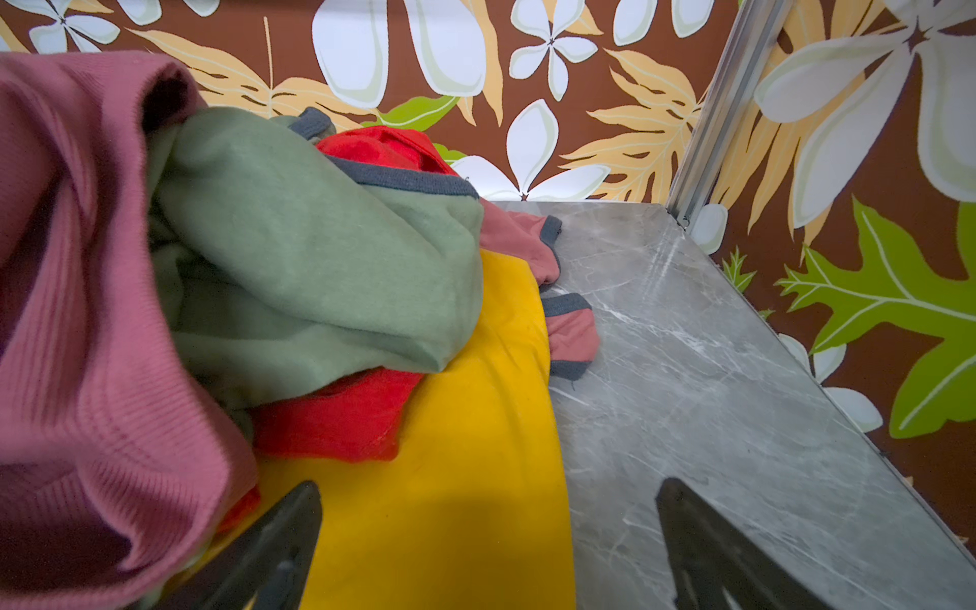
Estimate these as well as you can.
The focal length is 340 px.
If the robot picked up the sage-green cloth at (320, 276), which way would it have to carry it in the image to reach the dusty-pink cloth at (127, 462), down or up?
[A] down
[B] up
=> A
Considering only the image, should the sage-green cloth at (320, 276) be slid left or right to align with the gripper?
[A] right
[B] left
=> A
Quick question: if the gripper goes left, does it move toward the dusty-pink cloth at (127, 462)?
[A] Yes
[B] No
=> A
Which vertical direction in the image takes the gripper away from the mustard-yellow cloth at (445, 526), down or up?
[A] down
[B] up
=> B
